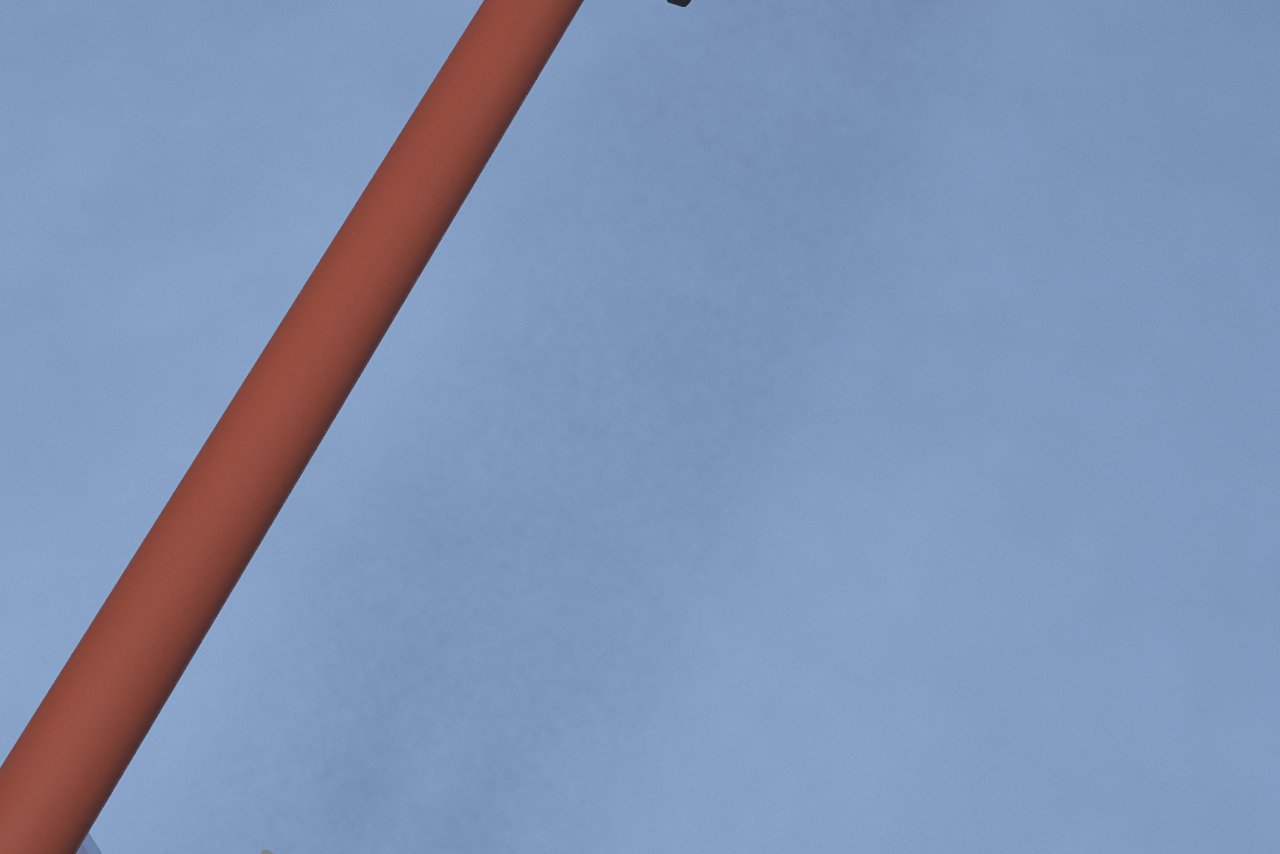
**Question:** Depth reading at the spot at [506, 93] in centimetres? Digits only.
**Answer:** 28.1

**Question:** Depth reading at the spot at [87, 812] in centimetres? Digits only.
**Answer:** 22.8

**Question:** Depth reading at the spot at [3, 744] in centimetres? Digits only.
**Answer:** 42.0

